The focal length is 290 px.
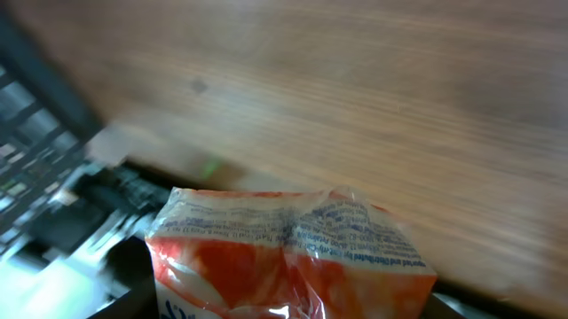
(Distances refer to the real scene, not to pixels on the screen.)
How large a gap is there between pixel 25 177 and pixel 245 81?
0.299 m

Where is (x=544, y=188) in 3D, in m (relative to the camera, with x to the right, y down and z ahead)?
(0.160, 0.018, 0.174)

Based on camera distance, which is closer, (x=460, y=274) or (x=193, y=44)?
(x=193, y=44)

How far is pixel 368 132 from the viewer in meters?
0.202

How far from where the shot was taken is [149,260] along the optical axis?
338 millimetres

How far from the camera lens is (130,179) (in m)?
0.451

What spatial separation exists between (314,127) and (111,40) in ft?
0.631

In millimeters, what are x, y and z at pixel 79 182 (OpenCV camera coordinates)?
(-305, 36, 431)

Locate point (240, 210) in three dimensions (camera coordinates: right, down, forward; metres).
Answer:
(-0.011, 0.014, 0.078)

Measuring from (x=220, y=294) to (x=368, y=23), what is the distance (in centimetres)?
14.2

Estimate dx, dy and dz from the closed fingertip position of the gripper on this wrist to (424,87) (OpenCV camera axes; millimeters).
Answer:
(80, -75, 65)

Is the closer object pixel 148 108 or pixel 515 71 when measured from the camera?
pixel 515 71

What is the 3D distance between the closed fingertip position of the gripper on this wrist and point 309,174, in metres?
0.180

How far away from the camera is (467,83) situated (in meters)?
0.148

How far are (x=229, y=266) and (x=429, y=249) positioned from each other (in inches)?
10.80

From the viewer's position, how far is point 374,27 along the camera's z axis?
0.147 m

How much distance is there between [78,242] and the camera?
387 mm

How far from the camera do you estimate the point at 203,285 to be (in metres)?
0.063

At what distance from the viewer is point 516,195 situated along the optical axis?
0.187 meters

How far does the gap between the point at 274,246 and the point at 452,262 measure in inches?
11.21

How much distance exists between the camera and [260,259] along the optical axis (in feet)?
0.215

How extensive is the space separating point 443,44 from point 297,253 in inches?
5.14

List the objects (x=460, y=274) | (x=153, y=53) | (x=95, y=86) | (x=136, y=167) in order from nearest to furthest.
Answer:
(x=153, y=53) < (x=460, y=274) < (x=95, y=86) < (x=136, y=167)

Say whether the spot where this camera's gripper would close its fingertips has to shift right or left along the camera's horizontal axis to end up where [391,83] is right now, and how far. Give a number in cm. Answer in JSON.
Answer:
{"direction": "right", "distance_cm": 6.4}

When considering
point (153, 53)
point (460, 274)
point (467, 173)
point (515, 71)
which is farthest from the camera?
point (460, 274)

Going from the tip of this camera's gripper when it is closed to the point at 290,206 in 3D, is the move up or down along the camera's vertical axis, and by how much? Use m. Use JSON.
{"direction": "up", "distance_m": 0.022}

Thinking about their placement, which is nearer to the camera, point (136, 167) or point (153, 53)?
point (153, 53)
